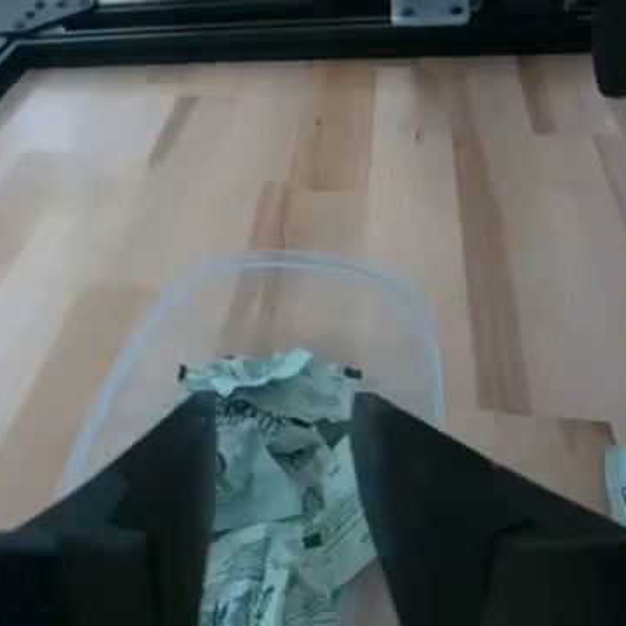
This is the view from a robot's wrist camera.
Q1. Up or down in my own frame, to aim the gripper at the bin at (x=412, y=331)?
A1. down

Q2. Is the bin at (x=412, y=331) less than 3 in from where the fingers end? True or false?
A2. false

